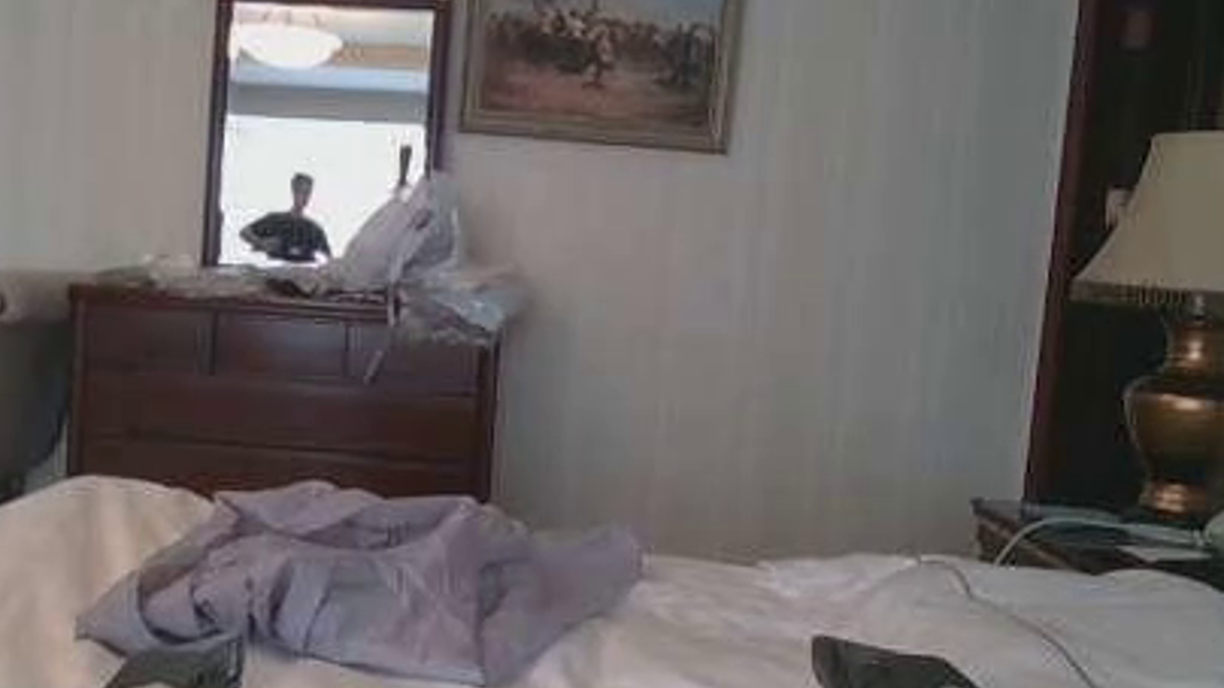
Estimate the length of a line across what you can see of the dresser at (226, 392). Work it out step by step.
Real span: about 113.2 cm
Edges: (75, 384), (495, 407)
Span in pixels = sqrt((495 - 75)^2 + (407 - 384)^2) = 421 px
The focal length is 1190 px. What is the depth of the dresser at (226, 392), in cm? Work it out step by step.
Depth = focal length * real span / span in pixels = 1190 * 113.2 / 421 = 320.0 cm
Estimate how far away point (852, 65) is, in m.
3.445
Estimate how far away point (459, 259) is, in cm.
318.2
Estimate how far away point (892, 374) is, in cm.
351.4
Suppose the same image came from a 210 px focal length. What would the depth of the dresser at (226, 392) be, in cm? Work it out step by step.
Depth = focal length * real span / span in pixels = 210 * 113.2 / 421 = 56.5 cm
